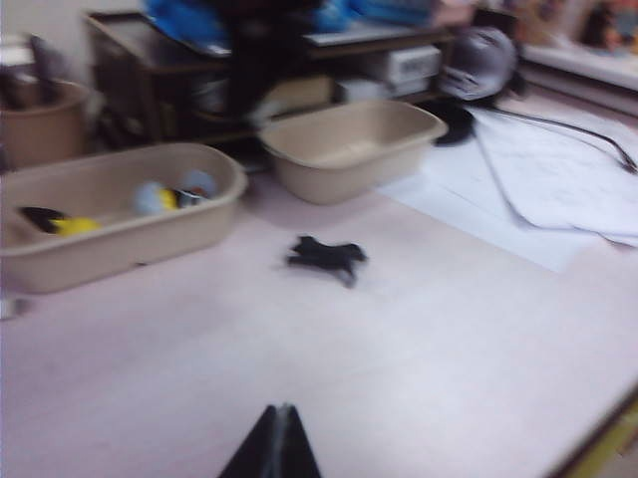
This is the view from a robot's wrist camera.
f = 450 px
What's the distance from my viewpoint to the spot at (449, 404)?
roughly 24.8 cm
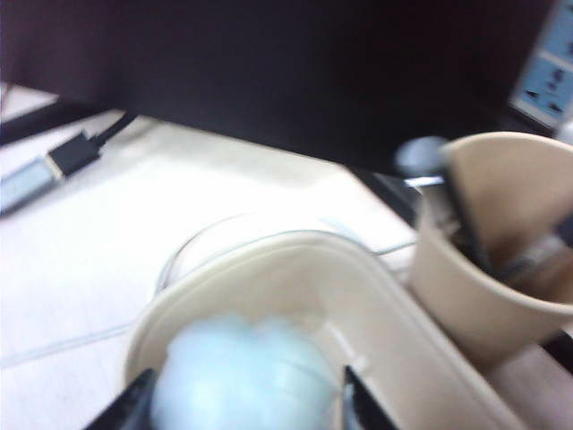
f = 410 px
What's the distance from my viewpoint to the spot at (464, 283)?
roughly 13.2 cm
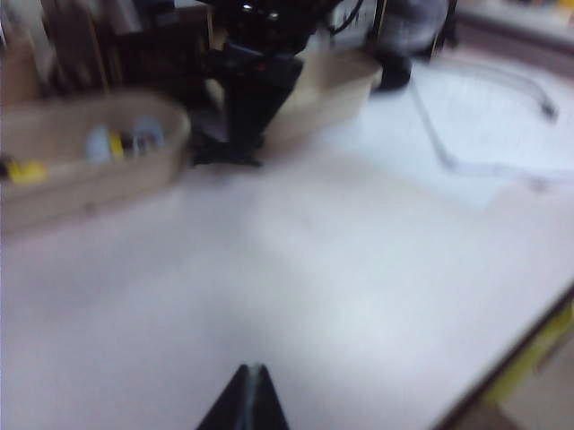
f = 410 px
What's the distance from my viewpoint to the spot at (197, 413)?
roughly 20.3 cm
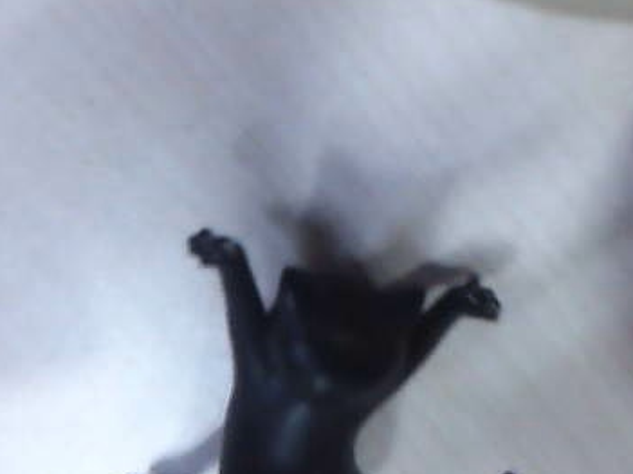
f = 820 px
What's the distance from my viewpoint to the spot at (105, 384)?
roughly 13.4 cm
